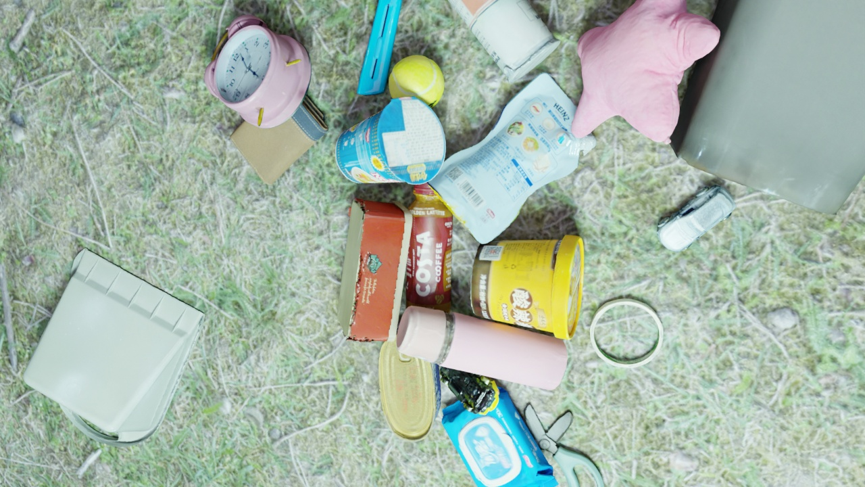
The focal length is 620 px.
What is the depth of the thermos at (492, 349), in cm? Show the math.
Edge pixels: (397, 327), (566, 368)
Actual span across the line of sight: about 21.0 cm
Apparent span = sqrt((566 - 397)^2 + (368 - 327)^2) = 174 px
Depth = focal length * actual span / apparent span = 620 * 21.0 / 174 = 74.8 cm
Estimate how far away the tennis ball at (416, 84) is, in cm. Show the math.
Edge pixels: (388, 80), (444, 80)
Actual span across the line of sight: about 6.6 cm
Apparent span = 444 - 388 = 56 px
Depth = focal length * actual span / apparent span = 620 * 6.6 / 56 = 73.1 cm
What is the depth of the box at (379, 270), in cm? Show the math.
Edge pixels: (382, 202), (365, 342)
Actual span across the line of sight: about 17.4 cm
Apparent span = sqrt((382 - 365)^2 + (342 - 202)^2) = 141 px
Depth = focal length * actual span / apparent span = 620 * 17.4 / 141 = 76.5 cm
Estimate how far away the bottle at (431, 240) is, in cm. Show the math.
Edge pixels: (427, 183), (423, 307)
Actual span across the line of sight: about 15.4 cm
Apparent span = sqrt((427 - 423)^2 + (307 - 183)^2) = 124 px
Depth = focal length * actual span / apparent span = 620 * 15.4 / 124 = 77.0 cm
